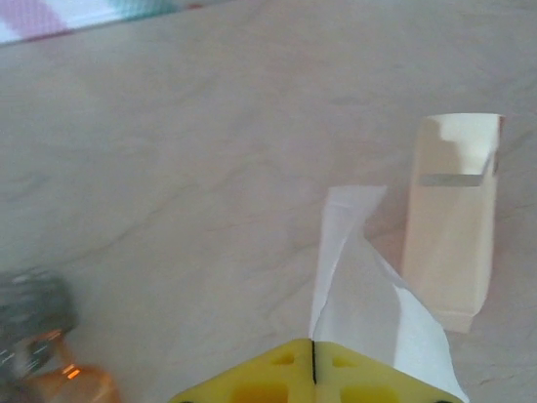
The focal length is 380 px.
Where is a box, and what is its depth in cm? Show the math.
Location: (451, 235)
Opposite edges: (407, 217), (493, 224)
Span in pixels = sqrt((493 - 407)^2 + (224 - 217)^2) = 86 px
Real span: about 7.1 cm
Distance = focal length * real span / span in pixels = 380 * 7.1 / 86 = 31.4 cm
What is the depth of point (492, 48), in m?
0.392
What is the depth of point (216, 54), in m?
0.481
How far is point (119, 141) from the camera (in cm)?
46.9
